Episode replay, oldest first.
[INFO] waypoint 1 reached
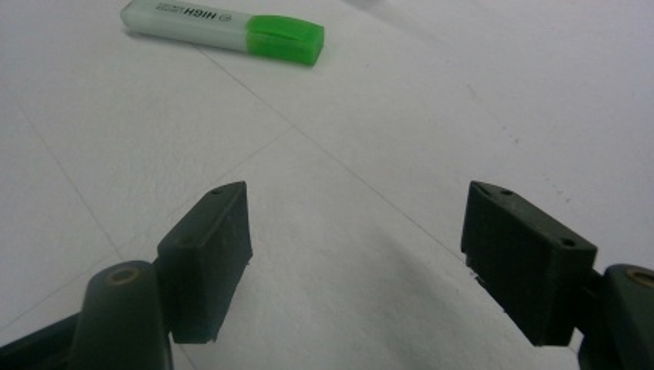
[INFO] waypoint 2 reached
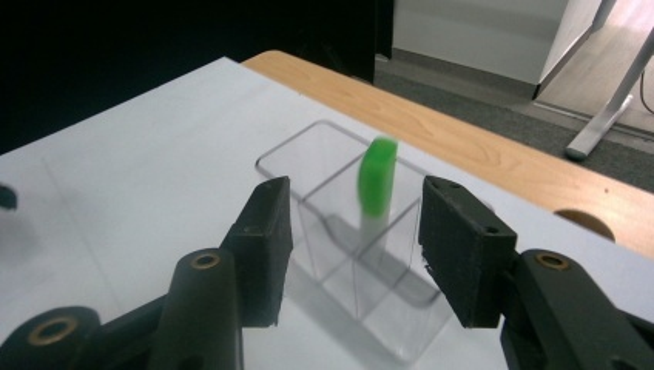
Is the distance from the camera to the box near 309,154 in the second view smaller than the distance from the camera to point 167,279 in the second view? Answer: yes
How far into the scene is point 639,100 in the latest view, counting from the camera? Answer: approx. 138.9 cm
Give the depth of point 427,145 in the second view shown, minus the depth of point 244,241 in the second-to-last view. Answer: 29.5 cm
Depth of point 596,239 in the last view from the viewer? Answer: approx. 26.1 cm
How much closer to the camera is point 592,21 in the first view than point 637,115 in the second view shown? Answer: 110.3 cm
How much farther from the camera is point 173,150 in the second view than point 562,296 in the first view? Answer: 33.0 cm
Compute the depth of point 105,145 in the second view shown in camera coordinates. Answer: approx. 41.5 cm
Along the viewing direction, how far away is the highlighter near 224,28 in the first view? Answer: approx. 18.8 cm
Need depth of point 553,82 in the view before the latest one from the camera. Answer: approx. 18.8 cm
